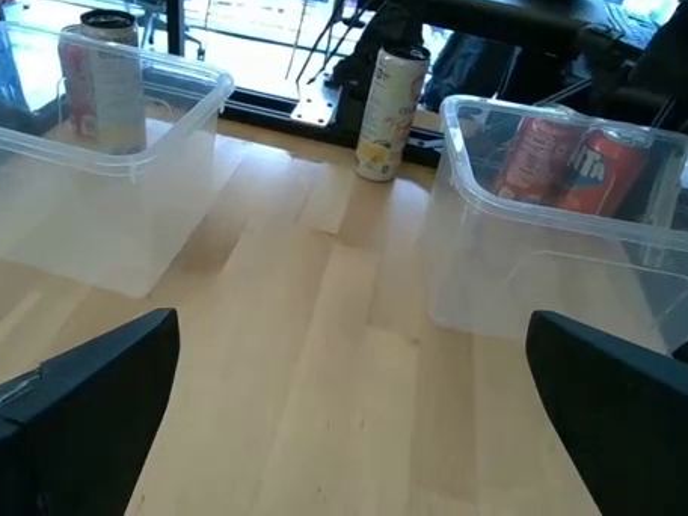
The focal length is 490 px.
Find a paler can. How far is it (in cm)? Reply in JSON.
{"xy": [100, 71], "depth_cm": 49.0}
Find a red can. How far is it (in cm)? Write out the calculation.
Pixel: (607, 163)
Opposite edges: (573, 158), (630, 186)
Span in the image = sqrt((630 - 573)^2 + (186 - 158)^2) = 64 px
Real span: about 6.7 cm
Depth = focal length * real span / span in the image = 490 * 6.7 / 64 = 51.3 cm
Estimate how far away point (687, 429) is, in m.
0.066
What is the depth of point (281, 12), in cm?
342.3
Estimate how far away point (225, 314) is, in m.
0.417
